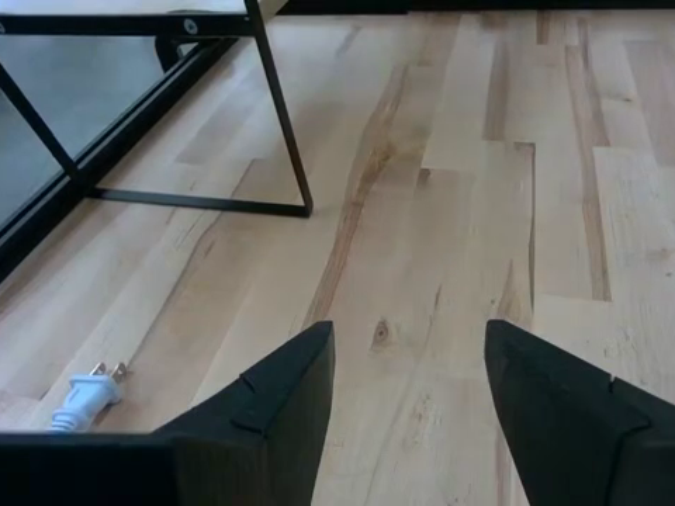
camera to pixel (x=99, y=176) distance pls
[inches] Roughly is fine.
Roughly 16 inches.
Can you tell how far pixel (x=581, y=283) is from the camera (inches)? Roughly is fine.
Roughly 10 inches.
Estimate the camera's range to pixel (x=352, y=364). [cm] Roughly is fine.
Roughly 25 centimeters.
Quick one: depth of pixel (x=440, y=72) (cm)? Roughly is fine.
Roughly 46 centimeters.
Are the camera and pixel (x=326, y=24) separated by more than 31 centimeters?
Yes.
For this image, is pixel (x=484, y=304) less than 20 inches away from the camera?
Yes.
